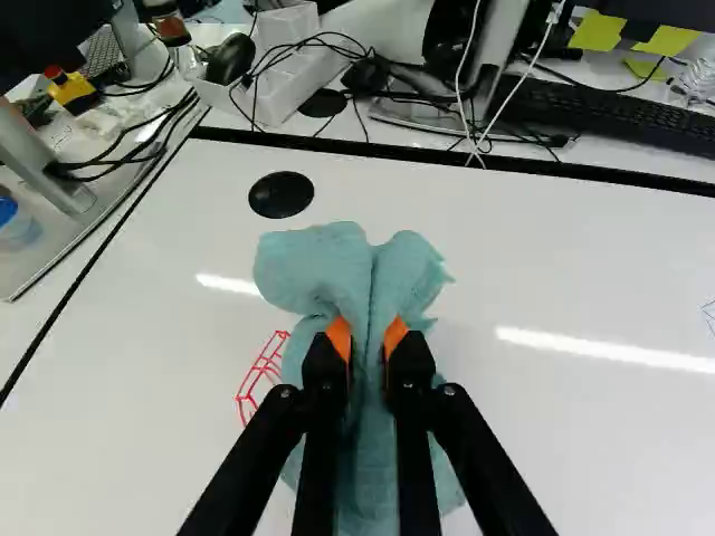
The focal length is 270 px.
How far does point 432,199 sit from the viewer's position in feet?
1.180

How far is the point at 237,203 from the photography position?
0.344 meters

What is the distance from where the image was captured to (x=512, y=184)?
1.237 ft

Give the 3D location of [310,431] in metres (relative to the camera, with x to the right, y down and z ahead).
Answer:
(-0.023, 0.061, 0.106)

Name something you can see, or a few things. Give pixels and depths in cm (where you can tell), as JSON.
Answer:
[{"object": "green towel", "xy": [314, 269], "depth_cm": 16.0}, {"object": "black disc", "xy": [280, 195], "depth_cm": 35.1}, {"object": "counter", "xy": [581, 448], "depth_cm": 21.8}, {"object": "loose cables", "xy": [304, 44]}, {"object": "keyboard", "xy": [626, 112], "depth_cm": 41.1}, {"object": "red drawing", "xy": [255, 381], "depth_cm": 24.0}]

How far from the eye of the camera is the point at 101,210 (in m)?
0.383

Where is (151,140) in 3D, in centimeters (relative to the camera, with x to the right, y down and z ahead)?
(-37.3, -24.0, 45.5)

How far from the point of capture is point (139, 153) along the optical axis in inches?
17.43

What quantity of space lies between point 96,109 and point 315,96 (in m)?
0.471

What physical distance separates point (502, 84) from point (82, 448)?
0.690m

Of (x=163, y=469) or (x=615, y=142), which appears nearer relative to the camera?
(x=163, y=469)

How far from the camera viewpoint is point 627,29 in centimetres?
36.0

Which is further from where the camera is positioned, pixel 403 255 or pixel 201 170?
pixel 201 170

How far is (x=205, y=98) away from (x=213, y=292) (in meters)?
0.363

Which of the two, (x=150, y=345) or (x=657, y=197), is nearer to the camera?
(x=150, y=345)

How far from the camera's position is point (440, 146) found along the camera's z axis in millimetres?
410

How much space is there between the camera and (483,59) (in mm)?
350

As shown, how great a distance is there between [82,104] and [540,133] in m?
0.881
